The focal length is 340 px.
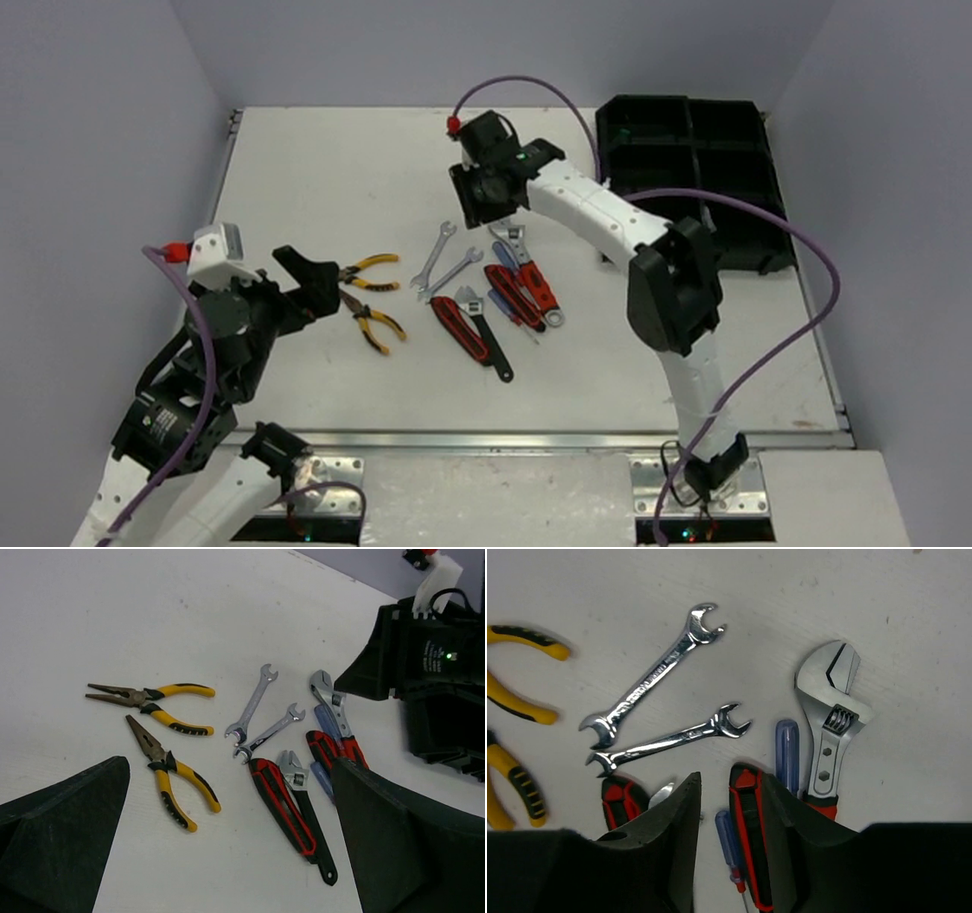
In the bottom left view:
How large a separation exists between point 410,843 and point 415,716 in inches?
23.86

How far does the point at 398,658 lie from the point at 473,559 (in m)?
0.532

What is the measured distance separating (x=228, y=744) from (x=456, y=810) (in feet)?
1.261

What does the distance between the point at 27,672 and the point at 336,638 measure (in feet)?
1.660

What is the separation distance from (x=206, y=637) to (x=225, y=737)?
159 mm

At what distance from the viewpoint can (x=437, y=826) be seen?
0.072 meters

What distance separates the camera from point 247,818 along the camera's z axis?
0.439 m

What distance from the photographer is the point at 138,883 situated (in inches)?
14.32

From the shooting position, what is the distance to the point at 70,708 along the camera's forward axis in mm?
393

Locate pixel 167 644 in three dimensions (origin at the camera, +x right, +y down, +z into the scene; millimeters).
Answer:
(-107, -123, 477)

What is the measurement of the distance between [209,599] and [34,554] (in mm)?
246

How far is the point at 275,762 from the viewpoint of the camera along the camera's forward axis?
19.08 inches

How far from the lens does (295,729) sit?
52.1 centimetres

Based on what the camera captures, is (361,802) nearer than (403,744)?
Yes

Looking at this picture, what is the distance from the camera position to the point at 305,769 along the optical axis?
1.617 ft

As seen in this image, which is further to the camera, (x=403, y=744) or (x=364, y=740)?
(x=403, y=744)

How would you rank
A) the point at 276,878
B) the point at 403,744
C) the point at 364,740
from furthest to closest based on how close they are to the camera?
1. the point at 403,744
2. the point at 364,740
3. the point at 276,878

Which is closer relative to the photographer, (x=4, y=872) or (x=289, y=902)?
(x=4, y=872)

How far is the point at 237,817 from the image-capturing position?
0.434 metres

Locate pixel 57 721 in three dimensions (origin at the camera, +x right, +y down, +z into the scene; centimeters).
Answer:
(-21.1, -1.1, 38.3)

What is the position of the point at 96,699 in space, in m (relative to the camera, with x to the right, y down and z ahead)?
(-0.178, -0.038, 0.409)

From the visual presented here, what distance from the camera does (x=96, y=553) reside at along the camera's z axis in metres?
0.480

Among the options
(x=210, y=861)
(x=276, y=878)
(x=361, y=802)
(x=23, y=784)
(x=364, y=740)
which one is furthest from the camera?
(x=364, y=740)
